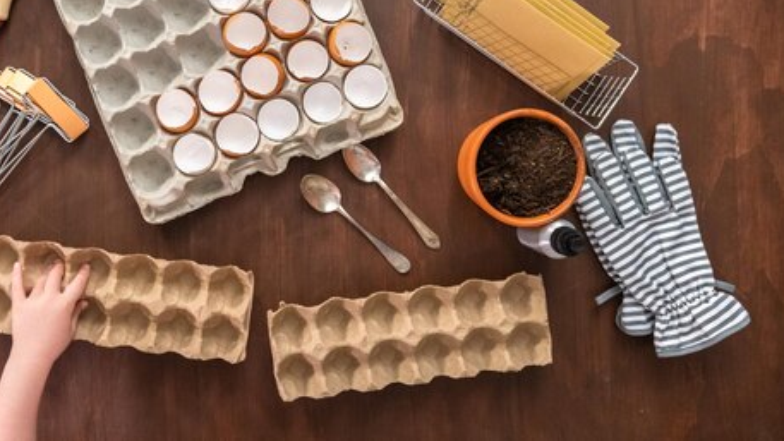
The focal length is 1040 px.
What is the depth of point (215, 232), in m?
1.136
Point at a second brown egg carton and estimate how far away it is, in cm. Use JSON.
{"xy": [124, 299], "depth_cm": 108.7}
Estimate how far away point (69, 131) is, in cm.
111.0
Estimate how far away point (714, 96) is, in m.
1.144
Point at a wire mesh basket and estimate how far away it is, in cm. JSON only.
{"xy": [520, 57], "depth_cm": 109.1}
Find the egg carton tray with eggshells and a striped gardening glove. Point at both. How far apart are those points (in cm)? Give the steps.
Egg carton tray with eggshells: pixel (223, 42), depth ≈ 107.4 cm
Striped gardening glove: pixel (654, 242), depth ≈ 112.7 cm
Gap across the image ≈ 50.8 cm
Depth gap = 112.7 - 107.4 = 5.3 cm
Straight-line distance = sqrt(gap across the image^2 + depth gap^2) = sqrt(50.8^2 + 5.3^2) = 51.1 cm
